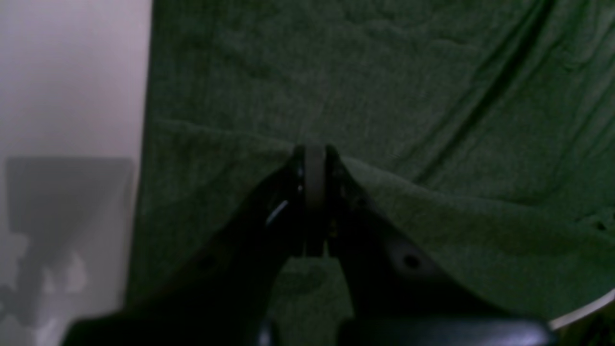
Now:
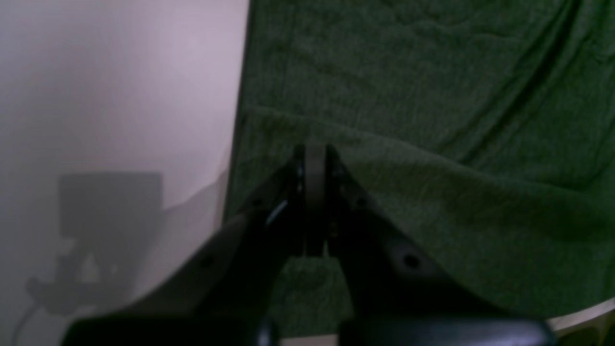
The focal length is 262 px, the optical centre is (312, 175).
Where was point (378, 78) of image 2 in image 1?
[324, 85]
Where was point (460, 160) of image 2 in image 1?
[415, 179]
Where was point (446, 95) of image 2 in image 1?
[401, 106]
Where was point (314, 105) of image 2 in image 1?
[247, 116]
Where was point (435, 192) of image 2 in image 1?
[388, 213]
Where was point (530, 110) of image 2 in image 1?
[487, 124]
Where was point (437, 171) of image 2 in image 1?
[391, 191]
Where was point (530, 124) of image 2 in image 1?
[487, 138]
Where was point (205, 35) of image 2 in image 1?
[92, 22]
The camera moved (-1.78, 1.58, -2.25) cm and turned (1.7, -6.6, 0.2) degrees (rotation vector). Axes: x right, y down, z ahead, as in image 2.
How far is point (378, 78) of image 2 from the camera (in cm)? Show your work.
Match in image 1: (324, 85)
Lens distortion: small
With the camera's turn undone = (324, 85) rotated by (-1.7, 6.6, -0.2) degrees = (354, 93)
Shift in x = 354 − 378 = -24 px
Pixels from centre = 354 − 312 = 42 px
Depth = (focal length × move right − pixels from centre × move ahead) / shift = (262 × (-1.78) − 42 × (-2.25)) / (-24) = (-466.36 − (-94.5)) / (-24) = -371.86 / (-24) = 15.5 cm
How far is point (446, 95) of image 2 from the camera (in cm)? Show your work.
Match in image 1: (401, 106)
Lens distortion: small
With the camera's turn undone = (401, 106) rotated by (-1.7, 6.6, -0.2) degrees = (435, 111)
Shift in y = 111 − 95 = 16 px
Pixels from centre = 111 − 175 = -64 px
Depth = (focal length × move down − pixels from centre × move ahead) / shift = (262 × 1.58 − (-64) × (-2.25)) / 16 = (413.96 − 144) / 16 = 269.96 / 16 = 16.9 cm
